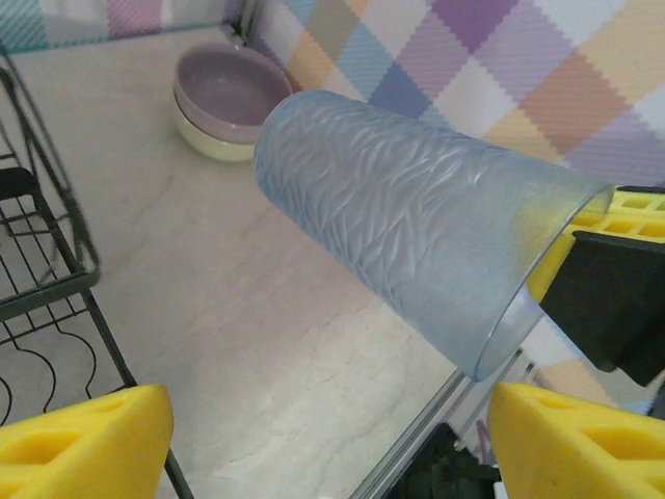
Along the approach direction, how far must the gripper still advance to reach the dish rack seen at (60, 358)? Roughly is fine. Use a full sentence.
Along the tool axis, the dish rack seen at (60, 358) sits beyond the tool tip by 10 in.

Does the extended centerline of the gripper come within 0.8 in of the translucent grey-blue tumbler seen at (440, 217)? (yes/no)
No.

Must the jaws be moved left so they line up with the dish rack seen at (60, 358)? (yes/no)
Yes.

